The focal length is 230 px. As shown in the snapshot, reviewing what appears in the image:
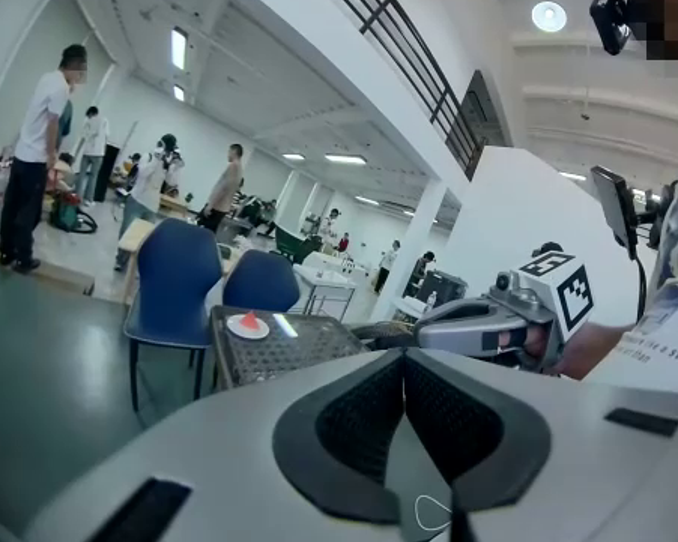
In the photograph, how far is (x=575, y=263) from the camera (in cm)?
14.5

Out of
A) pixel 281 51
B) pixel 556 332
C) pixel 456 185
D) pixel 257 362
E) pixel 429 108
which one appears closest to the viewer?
pixel 556 332

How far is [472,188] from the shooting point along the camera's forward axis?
3.518m

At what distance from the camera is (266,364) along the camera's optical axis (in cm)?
74.7

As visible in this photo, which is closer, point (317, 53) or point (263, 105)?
point (317, 53)

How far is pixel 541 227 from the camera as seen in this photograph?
101.47 inches

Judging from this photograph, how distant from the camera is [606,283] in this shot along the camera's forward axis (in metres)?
1.823

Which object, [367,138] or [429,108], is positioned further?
[367,138]

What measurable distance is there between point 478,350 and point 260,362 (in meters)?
0.719

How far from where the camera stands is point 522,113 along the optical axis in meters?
3.761

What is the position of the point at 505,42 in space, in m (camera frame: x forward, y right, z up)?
(2.364, 3.103, 4.651)

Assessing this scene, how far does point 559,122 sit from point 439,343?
7184 millimetres

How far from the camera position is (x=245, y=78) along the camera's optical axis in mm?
2904

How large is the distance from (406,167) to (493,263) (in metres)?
2.358

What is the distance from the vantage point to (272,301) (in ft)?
4.422

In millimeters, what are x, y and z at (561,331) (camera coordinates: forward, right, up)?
(147, 201, -66)

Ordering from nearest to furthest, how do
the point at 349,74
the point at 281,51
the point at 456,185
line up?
1. the point at 349,74
2. the point at 281,51
3. the point at 456,185

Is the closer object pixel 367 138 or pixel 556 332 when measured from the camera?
pixel 556 332

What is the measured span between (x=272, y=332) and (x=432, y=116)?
10.827 ft

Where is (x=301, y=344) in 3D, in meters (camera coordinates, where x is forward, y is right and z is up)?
(0.940, -0.157, -0.300)

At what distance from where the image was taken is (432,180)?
10.352 feet

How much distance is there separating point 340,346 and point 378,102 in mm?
2253

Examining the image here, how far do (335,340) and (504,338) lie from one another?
950mm
